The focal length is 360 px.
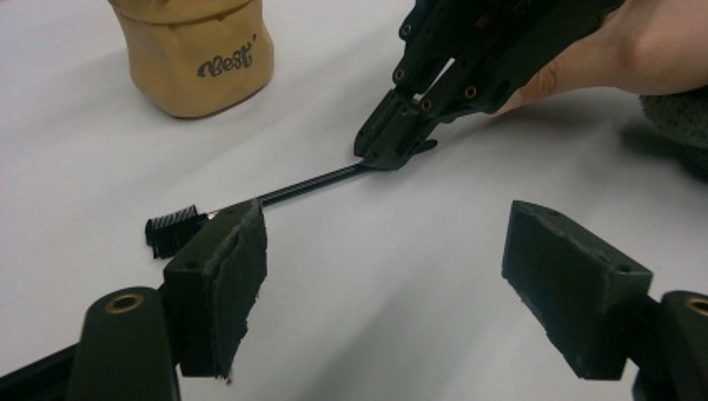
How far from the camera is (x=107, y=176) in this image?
0.197 m

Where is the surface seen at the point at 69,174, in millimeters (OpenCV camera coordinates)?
(-155, -14, 195)

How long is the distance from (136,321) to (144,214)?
14.4cm

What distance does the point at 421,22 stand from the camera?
0.176m

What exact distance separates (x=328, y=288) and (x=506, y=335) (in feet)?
0.277

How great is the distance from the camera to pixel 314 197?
7.83 inches

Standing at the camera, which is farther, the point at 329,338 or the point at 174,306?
the point at 329,338

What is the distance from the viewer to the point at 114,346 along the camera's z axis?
2.17 inches

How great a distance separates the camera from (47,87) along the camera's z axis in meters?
0.231

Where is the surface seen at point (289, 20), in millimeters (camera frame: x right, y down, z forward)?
(-53, -147, 294)

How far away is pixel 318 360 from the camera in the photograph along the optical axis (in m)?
0.153

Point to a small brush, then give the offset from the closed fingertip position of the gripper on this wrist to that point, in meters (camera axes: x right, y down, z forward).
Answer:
[276,199], offset (-0.051, -0.008, 0.081)

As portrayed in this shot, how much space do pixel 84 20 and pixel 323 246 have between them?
26.4 cm

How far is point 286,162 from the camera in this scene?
0.211 meters

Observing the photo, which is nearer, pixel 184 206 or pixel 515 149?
pixel 184 206

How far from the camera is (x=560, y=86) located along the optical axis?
18.5 centimetres

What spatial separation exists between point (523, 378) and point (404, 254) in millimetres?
74

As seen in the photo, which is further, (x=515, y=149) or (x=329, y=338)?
(x=515, y=149)
